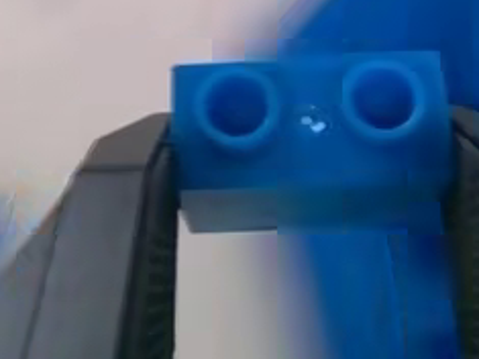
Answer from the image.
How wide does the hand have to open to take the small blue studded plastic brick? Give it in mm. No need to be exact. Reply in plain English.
The small blue studded plastic brick measures 31 millimeters across.
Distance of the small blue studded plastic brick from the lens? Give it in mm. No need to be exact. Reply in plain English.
The small blue studded plastic brick is at a depth of 92 millimeters.
